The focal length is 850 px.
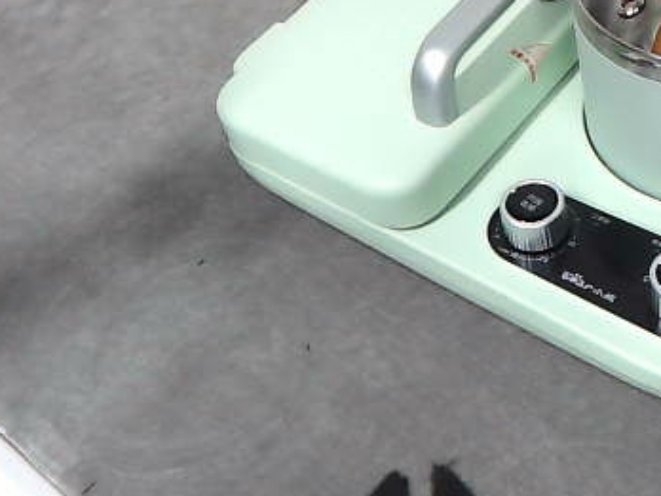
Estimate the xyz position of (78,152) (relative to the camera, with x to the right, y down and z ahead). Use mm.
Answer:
(-188, -71, 675)

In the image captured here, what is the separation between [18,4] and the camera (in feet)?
2.741

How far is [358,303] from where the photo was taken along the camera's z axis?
1.668 feet

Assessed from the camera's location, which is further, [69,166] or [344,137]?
[69,166]

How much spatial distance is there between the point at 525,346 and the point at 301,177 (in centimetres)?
15.9

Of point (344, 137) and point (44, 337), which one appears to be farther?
point (44, 337)

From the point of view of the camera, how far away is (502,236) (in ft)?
1.430

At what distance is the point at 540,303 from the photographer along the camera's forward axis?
409 millimetres

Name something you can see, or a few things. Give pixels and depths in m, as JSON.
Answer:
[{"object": "tabletop", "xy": [133, 257], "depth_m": 0.589}]

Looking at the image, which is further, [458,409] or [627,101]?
[458,409]

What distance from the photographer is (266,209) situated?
57.9 cm

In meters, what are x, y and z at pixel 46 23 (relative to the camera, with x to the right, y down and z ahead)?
(-0.249, -0.197, 0.802)

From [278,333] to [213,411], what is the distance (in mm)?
59

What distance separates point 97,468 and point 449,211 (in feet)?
0.800

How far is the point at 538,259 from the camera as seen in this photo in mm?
422

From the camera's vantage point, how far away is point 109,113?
2.281 ft

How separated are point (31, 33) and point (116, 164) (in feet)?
0.716

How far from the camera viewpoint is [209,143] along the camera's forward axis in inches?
25.11
